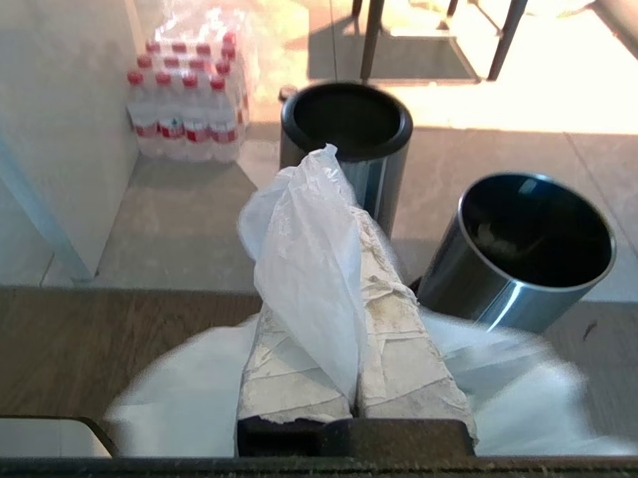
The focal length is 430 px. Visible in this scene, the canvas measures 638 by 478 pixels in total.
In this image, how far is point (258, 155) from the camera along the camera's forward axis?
1.11 metres

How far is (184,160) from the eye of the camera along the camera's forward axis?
107.9 centimetres

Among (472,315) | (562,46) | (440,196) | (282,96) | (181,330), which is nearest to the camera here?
(472,315)

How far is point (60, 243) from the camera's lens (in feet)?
2.44

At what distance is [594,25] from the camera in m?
1.71

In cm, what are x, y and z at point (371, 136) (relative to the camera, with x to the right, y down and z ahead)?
(9.1, -18.2, 76.9)

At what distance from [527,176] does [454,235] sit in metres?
0.15

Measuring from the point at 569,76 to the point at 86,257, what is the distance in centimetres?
154.1

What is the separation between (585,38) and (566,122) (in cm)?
59.4

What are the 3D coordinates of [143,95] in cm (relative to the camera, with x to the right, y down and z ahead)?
(-40.0, -32.9, 95.3)

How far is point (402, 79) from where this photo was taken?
4.528ft

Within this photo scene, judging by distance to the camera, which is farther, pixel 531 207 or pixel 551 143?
pixel 551 143

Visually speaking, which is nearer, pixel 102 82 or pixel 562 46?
pixel 102 82

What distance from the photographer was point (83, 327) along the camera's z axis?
784 mm

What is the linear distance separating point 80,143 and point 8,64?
21.7 centimetres

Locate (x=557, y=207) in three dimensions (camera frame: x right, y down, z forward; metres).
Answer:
(0.349, -0.046, 0.649)

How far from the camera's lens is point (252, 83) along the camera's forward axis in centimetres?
122.3

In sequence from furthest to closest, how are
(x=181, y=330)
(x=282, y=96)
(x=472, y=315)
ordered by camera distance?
1. (x=282, y=96)
2. (x=181, y=330)
3. (x=472, y=315)

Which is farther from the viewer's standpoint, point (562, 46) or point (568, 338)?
point (562, 46)

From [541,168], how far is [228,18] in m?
0.91

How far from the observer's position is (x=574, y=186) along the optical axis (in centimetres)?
111.5

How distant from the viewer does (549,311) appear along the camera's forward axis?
57.7 centimetres

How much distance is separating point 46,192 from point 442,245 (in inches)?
25.24
